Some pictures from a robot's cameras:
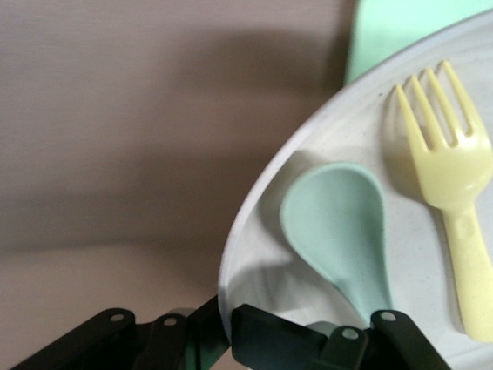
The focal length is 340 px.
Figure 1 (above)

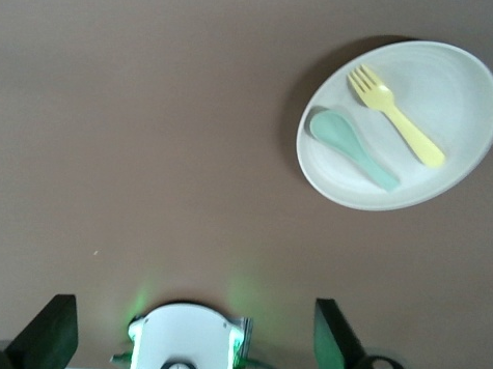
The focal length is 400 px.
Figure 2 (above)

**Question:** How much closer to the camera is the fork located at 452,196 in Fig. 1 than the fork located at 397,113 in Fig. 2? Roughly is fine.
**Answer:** 29 centimetres

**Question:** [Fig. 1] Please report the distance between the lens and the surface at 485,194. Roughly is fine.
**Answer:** 14 centimetres

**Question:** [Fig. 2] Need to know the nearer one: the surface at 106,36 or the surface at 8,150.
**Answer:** The surface at 106,36

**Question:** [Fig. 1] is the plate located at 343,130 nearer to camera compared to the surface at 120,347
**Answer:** No

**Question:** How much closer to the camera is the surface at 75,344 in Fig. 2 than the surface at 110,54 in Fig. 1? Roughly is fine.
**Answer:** 3 centimetres

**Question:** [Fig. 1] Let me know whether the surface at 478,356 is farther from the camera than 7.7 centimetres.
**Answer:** Yes

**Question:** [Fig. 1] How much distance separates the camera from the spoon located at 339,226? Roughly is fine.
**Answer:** 14 centimetres

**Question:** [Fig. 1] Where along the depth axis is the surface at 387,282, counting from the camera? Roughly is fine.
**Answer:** 14 centimetres

